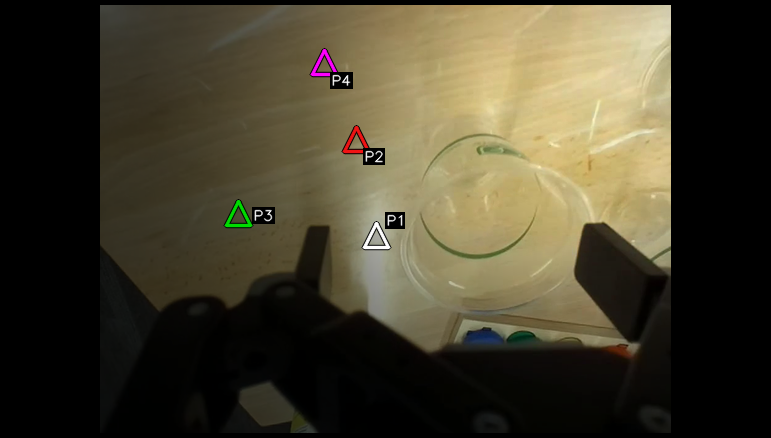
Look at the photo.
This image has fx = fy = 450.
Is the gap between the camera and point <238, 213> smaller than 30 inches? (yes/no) yes
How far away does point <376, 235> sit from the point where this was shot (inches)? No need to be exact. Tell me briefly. Its depth is about 14 inches.
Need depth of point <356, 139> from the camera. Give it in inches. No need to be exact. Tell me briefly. Looks like 12 inches.
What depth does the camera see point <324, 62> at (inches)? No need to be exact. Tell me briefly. About 11 inches from the camera.
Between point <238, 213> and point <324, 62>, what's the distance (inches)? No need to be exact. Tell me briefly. I get 5 inches.
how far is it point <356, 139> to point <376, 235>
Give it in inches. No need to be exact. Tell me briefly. 3 inches
